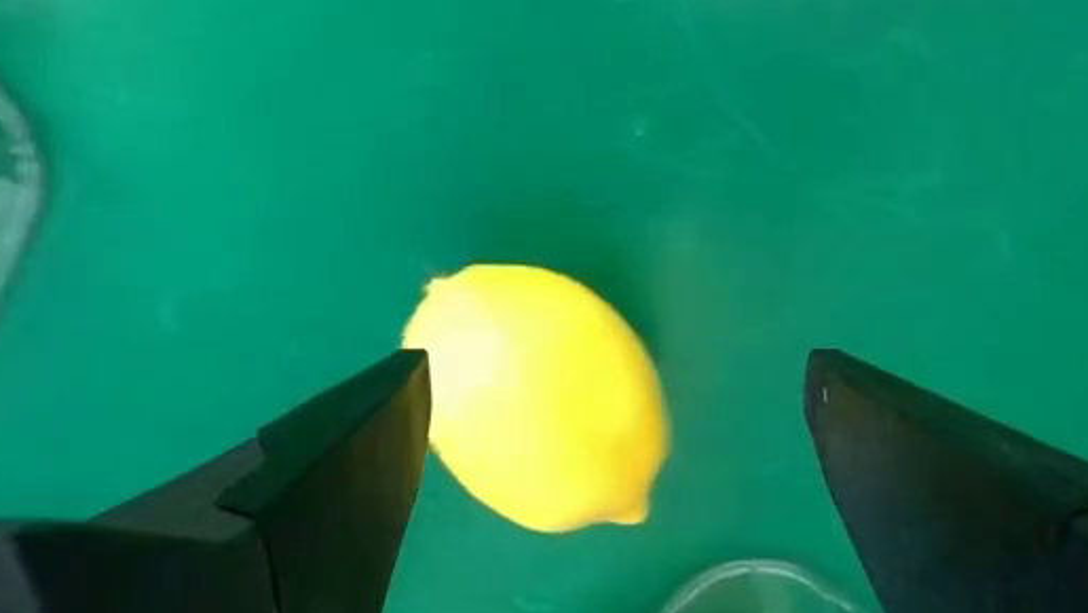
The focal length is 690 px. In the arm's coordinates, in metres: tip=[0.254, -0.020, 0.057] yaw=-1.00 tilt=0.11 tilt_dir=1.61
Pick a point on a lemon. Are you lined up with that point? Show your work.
Lemon: at (548, 428)
Spot straight below the gripper: (631, 265)
Error right in the image ≈ -0.017 m
Error up in the image ≈ -0.024 m
Image right, in the arm's axes = (cos(yaw), sin(yaw)) = (cos(-1.00), sin(-1.00)) = (0.540, -0.841)
Image up, in the arm's axes = (-sin(yaw), cos(yaw)) = (0.841, 0.540)
Move = error right × image right + error up × image up = -0.017 × (0.540, -0.841) + (-0.024) × (0.841, 0.540) = (-0.029, 0.001) m
Goal = tip + move = (0.254, -0.020) + (-0.029, 0.001) = (0.225, -0.019) m
Length of the move = √((-0.029)² + 0.001²) = 0.029 m
Lined up (within 0.02 m)? 0.029 ≥ 0.02, so no
